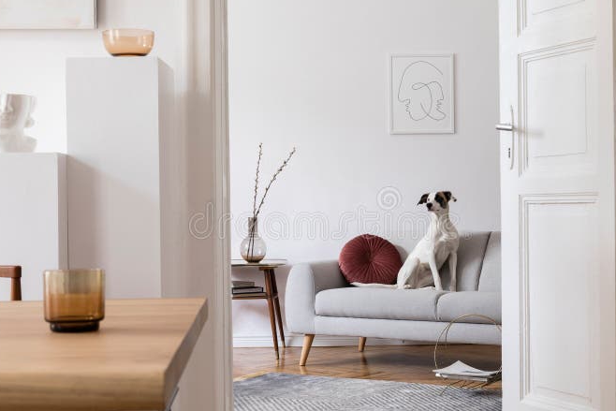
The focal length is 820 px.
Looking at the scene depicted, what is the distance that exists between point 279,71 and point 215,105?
3.08m

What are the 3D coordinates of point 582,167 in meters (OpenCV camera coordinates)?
(0.90, -0.13, 2.69)

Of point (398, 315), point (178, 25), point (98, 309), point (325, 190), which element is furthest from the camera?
point (325, 190)

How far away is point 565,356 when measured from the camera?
2.77m

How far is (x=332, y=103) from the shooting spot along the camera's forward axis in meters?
5.80

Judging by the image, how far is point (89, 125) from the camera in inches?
98.5

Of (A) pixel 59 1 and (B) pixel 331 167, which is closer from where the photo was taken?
(A) pixel 59 1

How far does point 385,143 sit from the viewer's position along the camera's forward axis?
576 centimetres

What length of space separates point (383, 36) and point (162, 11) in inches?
125

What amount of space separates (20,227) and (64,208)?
0.14 meters

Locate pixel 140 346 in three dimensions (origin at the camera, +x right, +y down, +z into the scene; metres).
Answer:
(-0.20, 0.17, 1.00)

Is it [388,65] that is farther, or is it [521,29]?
[388,65]

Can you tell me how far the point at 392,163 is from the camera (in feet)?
18.9

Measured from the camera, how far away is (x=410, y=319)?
4.73m

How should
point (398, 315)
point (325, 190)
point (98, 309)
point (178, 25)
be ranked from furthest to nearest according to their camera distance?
point (325, 190) → point (398, 315) → point (178, 25) → point (98, 309)

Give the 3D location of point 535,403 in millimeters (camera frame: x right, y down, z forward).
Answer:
(801, 697, 2884)

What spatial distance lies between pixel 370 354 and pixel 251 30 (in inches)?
93.8

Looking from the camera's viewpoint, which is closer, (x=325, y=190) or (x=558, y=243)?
(x=558, y=243)

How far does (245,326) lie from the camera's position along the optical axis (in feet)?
18.7

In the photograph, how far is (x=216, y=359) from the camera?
2788 millimetres

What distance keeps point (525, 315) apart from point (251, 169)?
10.3ft

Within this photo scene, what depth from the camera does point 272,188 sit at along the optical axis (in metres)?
5.74

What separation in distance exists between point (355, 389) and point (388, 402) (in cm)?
33
